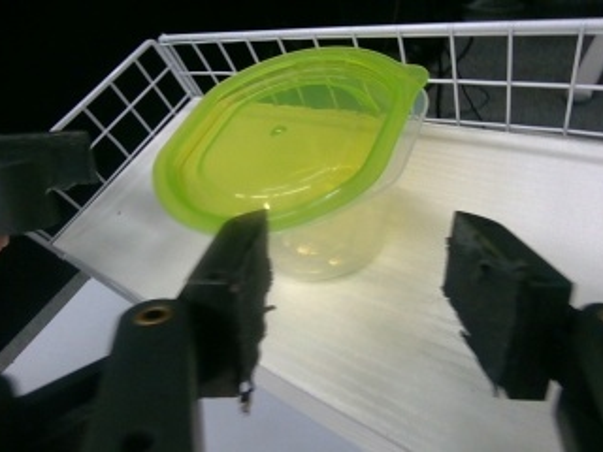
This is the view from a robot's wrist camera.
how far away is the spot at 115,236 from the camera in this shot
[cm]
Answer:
It's 26.1 centimeters away.
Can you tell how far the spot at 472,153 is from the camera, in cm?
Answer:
Approximately 20.1 centimeters.
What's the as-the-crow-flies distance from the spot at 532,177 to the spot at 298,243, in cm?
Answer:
My estimate is 11.1 centimeters.
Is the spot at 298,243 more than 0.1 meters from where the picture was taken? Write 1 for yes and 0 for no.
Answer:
1
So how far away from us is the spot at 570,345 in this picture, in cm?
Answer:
Looks like 6.7 centimeters.
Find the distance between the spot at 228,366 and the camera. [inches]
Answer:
I'd say 3.0 inches.
